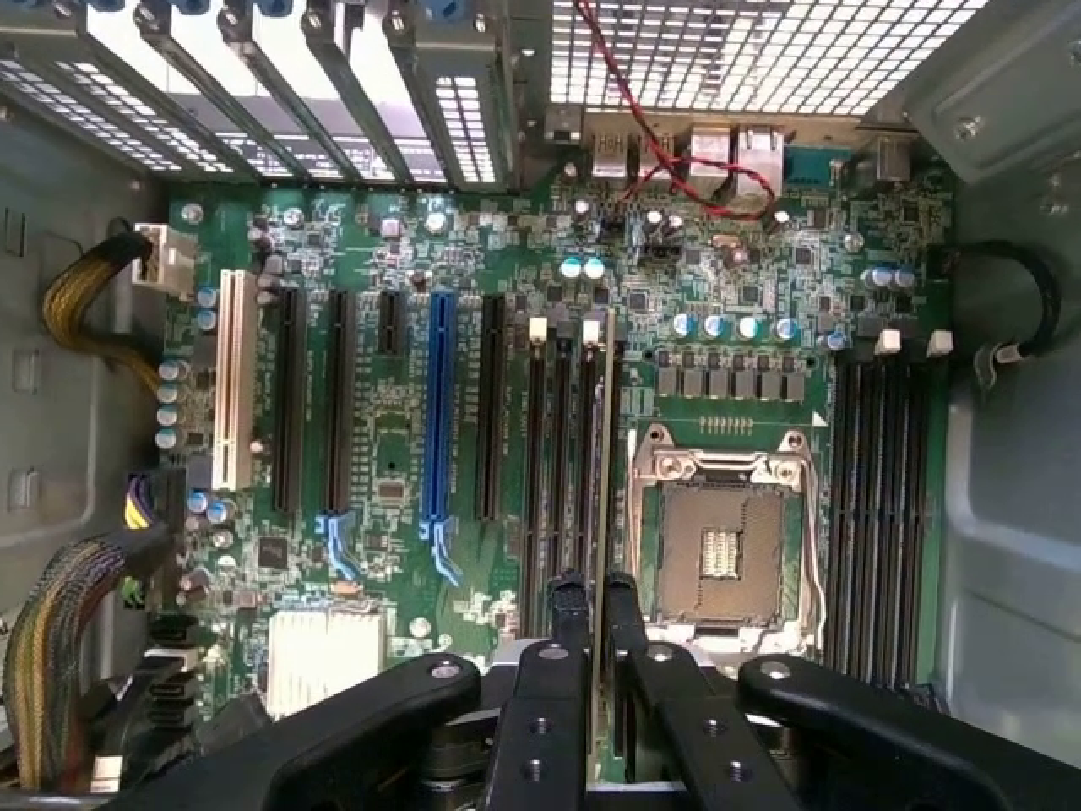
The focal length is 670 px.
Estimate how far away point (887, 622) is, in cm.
26.7
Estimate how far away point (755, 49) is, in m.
0.192
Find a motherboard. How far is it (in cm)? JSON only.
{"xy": [436, 404], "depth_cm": 26.2}
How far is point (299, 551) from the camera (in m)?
0.271
